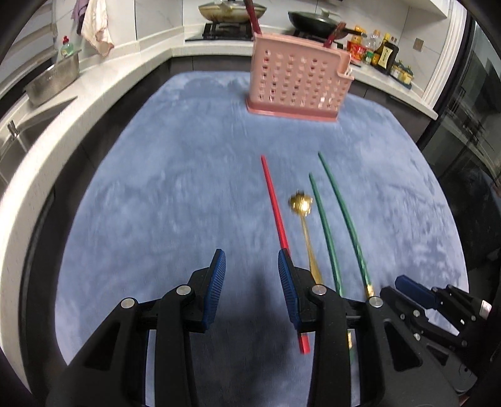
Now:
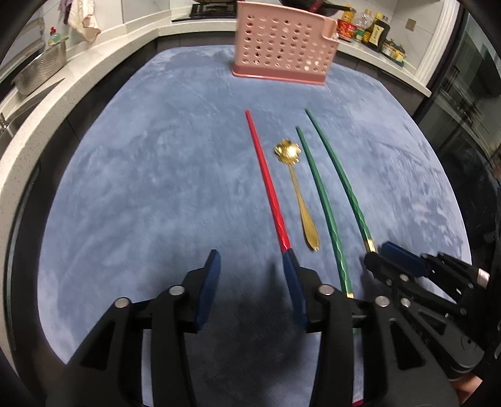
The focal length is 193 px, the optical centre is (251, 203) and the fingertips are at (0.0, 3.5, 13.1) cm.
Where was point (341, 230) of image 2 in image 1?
[345, 278]
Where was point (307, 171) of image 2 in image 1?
[317, 222]
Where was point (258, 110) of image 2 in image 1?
[273, 154]
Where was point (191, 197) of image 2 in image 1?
[211, 248]
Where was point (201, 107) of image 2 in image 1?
[218, 149]
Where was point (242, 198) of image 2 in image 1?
[257, 251]
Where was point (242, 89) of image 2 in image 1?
[257, 129]
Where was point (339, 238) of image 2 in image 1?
[342, 285]
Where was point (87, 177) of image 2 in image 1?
[106, 214]
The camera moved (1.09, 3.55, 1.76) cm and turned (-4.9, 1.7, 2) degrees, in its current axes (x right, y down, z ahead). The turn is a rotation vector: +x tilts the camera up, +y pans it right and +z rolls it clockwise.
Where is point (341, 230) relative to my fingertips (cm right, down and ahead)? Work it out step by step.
Same point in image 1: (345, 278)
Lens distortion: too large to triangulate
Depth ≈ 17.1 cm
Right of the camera ≈ 8.8 cm
Down from the camera ≈ 2.7 cm
Offset = (right, down, depth) − fingertips = (8.8, 2.7, 17.1) − (0.0, 3.5, 13.1) = (8.8, -0.8, 4.0) cm
Between the fingers? no
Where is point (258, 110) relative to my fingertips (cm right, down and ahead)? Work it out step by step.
Same point in image 1: (273, 154)
Lens distortion: too large to triangulate
Depth ≈ 24.2 cm
Right of the camera ≈ 1.0 cm
Down from the camera ≈ -12.8 cm
Offset = (right, down, depth) − fingertips = (1.0, -12.8, 24.2) − (0.0, 3.5, 13.1) = (1.0, -16.3, 11.1) cm
Between the fingers? no
